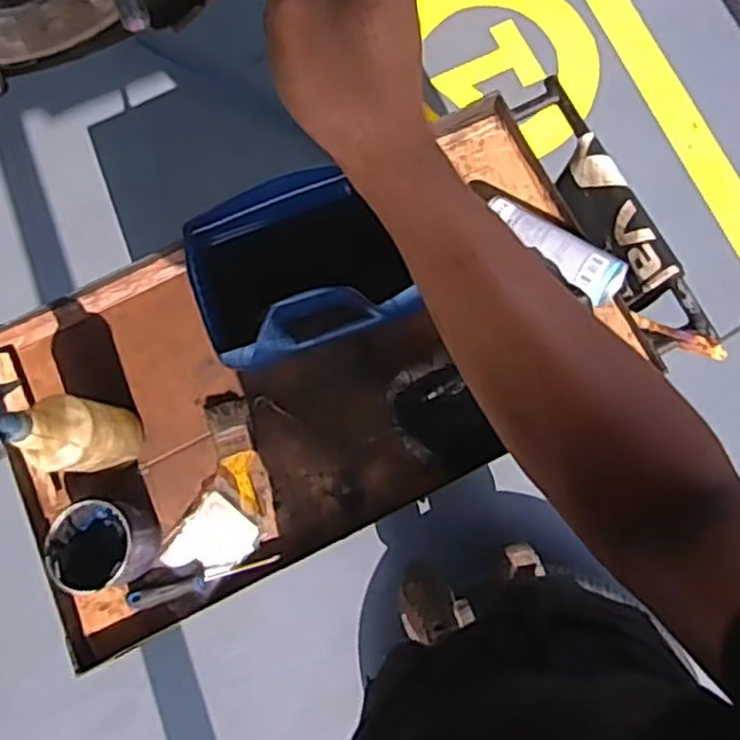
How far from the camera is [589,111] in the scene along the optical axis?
75.24 inches

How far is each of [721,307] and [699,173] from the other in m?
0.347

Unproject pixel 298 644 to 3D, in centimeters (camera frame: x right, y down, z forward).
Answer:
(-15.7, 60.6, 171.3)

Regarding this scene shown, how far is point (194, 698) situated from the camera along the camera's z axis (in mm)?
1680

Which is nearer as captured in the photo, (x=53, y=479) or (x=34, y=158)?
(x=53, y=479)

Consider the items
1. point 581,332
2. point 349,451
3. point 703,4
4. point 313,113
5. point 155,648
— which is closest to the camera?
point 313,113

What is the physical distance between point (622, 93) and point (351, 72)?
1838mm

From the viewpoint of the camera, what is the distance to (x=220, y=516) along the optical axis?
0.948m

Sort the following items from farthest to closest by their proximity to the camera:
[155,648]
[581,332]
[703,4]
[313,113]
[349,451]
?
[703,4]
[155,648]
[349,451]
[581,332]
[313,113]

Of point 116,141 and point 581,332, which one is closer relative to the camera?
point 581,332

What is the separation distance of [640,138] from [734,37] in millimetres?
369

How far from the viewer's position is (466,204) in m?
0.326

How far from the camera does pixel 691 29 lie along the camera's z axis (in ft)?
6.323

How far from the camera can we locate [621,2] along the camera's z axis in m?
1.874

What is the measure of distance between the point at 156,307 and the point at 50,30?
2.315ft

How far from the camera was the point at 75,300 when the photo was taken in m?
1.016

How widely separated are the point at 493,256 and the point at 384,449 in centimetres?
64.7

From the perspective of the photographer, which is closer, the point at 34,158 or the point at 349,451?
the point at 349,451

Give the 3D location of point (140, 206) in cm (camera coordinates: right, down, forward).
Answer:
(-60.0, -42.9, 190.7)

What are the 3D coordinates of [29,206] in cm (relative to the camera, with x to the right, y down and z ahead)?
(-88.3, -42.6, 190.3)

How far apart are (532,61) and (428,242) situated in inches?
69.12

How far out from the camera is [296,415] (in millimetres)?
982

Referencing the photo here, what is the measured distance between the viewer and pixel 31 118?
1937mm
